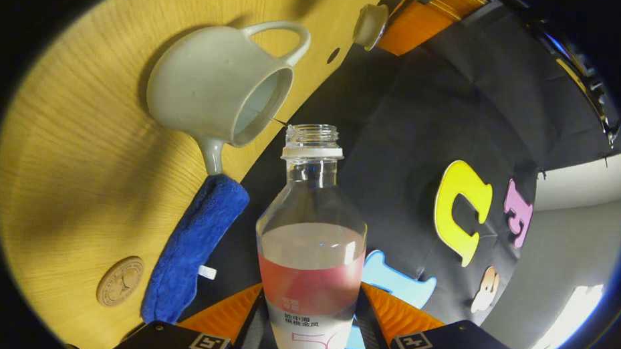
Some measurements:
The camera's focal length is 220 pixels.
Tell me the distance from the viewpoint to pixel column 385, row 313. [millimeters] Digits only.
82

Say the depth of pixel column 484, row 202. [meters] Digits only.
0.58

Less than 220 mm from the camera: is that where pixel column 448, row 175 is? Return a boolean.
false

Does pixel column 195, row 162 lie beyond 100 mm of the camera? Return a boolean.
true

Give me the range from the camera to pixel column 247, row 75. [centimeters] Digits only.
9

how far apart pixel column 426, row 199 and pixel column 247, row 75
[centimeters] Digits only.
57

